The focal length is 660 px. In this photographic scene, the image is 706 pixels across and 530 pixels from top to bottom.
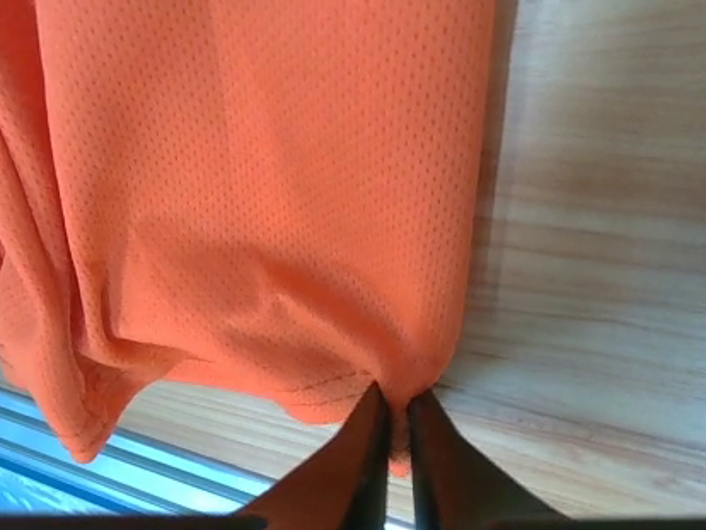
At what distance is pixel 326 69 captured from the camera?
0.105 metres

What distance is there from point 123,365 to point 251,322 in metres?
0.055

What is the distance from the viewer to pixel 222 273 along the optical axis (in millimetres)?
140

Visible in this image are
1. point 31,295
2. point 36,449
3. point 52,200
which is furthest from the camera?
point 36,449

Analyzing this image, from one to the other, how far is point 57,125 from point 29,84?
12mm

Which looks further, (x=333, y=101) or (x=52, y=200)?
(x=52, y=200)

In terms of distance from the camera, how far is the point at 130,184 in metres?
0.139

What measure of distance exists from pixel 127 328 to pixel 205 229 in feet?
0.159

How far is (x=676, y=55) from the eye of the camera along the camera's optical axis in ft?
0.268

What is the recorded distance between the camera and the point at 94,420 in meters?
0.201

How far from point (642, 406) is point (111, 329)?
0.130 m

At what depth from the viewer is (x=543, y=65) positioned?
9.1cm

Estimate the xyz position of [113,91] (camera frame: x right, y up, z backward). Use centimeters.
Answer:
(-4.4, 3.2, -12.7)

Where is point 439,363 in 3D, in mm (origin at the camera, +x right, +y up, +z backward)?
(17, -20, -129)

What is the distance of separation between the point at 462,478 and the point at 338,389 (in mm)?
60

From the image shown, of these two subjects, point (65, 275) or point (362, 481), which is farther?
point (65, 275)

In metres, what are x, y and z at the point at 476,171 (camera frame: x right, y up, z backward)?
(0.020, 0.015, -0.105)

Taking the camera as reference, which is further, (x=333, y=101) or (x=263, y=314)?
(x=263, y=314)

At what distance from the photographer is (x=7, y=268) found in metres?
0.182

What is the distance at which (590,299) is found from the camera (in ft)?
0.364

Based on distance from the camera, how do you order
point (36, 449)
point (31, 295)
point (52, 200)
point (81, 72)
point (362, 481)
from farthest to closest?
point (36, 449) > point (31, 295) > point (52, 200) > point (81, 72) > point (362, 481)

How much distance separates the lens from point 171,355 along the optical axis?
179mm
